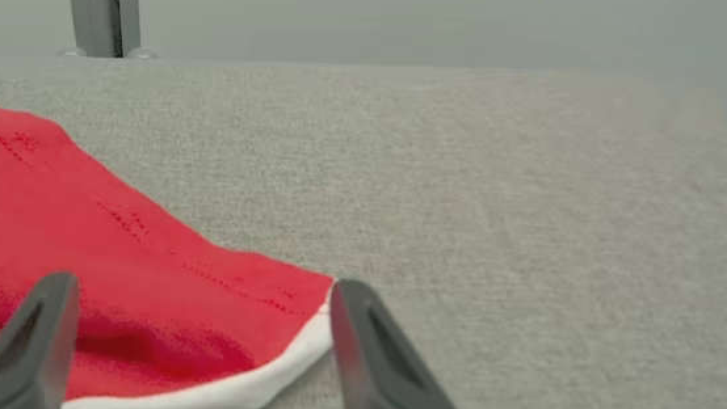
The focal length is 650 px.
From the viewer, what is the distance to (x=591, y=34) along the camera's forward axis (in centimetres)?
67.0

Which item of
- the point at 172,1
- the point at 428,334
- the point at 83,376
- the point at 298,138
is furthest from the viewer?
the point at 172,1

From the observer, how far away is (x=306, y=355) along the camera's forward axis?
0.16m

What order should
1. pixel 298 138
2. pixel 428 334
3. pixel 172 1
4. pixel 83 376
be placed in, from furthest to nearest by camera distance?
pixel 172 1
pixel 298 138
pixel 428 334
pixel 83 376

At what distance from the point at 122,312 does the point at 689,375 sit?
0.15 metres

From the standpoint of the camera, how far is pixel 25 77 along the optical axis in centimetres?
28.7

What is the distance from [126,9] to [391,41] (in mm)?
252

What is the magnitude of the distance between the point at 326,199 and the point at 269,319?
0.234 ft

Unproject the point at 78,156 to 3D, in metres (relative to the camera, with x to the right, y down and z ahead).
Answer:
(-0.092, -0.017, 0.198)

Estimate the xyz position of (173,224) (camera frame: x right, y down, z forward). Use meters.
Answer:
(-0.058, 0.006, 0.192)

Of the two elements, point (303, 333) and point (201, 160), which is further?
point (201, 160)

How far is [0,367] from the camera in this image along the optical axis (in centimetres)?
7.6

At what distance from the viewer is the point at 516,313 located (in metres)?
0.20

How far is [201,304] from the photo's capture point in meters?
0.16

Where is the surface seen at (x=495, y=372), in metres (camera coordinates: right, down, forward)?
(0.033, 0.044, 0.176)

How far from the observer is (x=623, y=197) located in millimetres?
262

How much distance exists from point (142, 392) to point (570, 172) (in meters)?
0.19

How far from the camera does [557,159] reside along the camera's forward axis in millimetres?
280

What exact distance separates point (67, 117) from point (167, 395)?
0.16 meters

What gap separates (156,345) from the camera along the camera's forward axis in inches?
5.89

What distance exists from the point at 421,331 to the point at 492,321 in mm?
22

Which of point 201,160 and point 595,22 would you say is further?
point 595,22
